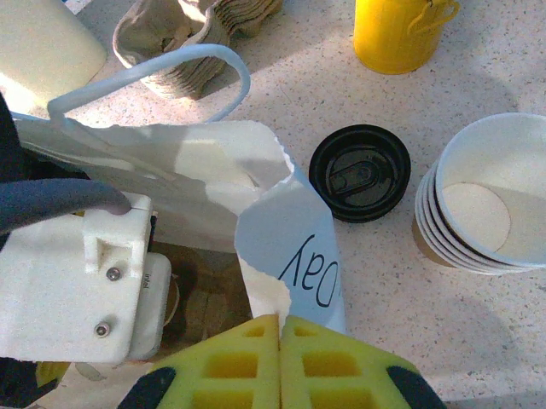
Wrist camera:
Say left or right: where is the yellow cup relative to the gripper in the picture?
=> Right
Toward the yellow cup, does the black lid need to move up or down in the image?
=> Up
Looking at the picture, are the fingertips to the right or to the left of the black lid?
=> Left
